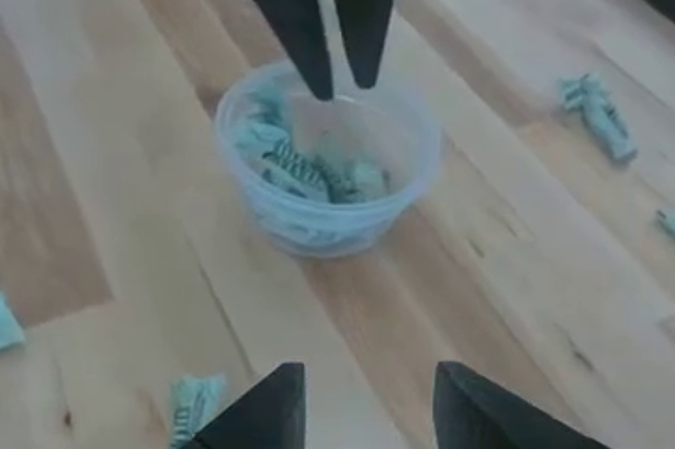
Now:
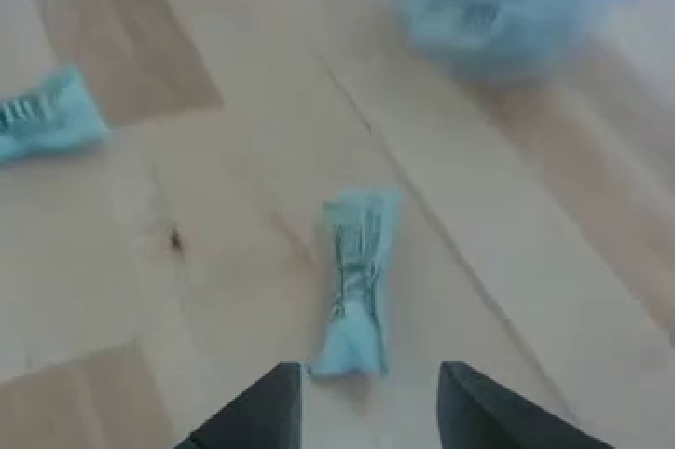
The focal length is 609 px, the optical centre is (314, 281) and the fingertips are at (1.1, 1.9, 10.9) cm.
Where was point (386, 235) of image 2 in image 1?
[210, 409]
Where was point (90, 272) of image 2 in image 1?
[5, 448]
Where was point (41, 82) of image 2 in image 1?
out of view
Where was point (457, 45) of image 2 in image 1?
[289, 237]
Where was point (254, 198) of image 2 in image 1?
[127, 379]
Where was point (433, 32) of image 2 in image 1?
[273, 228]
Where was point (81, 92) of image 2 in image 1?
[4, 309]
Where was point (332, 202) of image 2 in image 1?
[178, 384]
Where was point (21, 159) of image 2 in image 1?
out of view
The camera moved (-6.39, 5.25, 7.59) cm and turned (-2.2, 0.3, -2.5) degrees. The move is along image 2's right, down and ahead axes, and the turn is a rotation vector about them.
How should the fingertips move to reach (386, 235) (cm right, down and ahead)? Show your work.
Match in image 1: (210, 409)
Lens distortion: small
Without the rotation = (210, 409) rotated by (2.2, -0.3, 2.5) degrees = (203, 380)
Parallax in x = 203 - 386 = -183 px
Pixels from centre = 203 - 314 = -111 px
Depth = (focal length * move right - pixels from centre * move ahead) / parallax = (609 * (-6.39) - (-111) * 7.59) / (-183) = (-3891.51 - (-842.49)) / (-183) = -3049.02 / (-183) = 16.7 cm
Right of the camera = (x - centre x) * depth / focal length = (386 - 314) * 16.7 / 609 = 2.0 cm
Down from the camera = (y - centre y) * depth / focal length = (235 - 281) * 16.7 / 609 = -1.3 cm
From the fingertips = (right, down, depth) - fingertips = (2.0, -1.3, 16.7) - (1.1, 1.9, 10.9) = (0.9, -3.2, 5.8) cm
Between the fingers? no
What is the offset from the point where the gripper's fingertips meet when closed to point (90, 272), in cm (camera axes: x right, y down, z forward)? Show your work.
Match in image 1: (5, 448)
Lens distortion: small
Without the rotation = (5, 448) rotated by (2.2, -0.3, 2.5) degrees = (-3, 410)
Parallax in y = 410 - 272 = 138 px
Pixels from centre = 410 - 281 = 129 px
Depth = (focal length * move down - pixels from centre * move ahead) / parallax = (609 * 5.25 - 129 * 7.59) / 138 = (3197.25 - 979.11) / 138 = 2218.14 / 138 = 16.1 cm
Right of the camera = (x - centre x) * depth / focal length = (90 - 314) * 16.1 / 609 = -5.9 cm
Down from the camera = (y - centre y) * depth / focal length = (272 - 281) * 16.1 / 609 = -0.2 cm
From the fingertips = (right, down, depth) - fingertips = (-5.9, -0.2, 16.1) - (1.1, 1.9, 10.9) = (-7.0, -2.1, 5.2) cm
Between the fingers? no
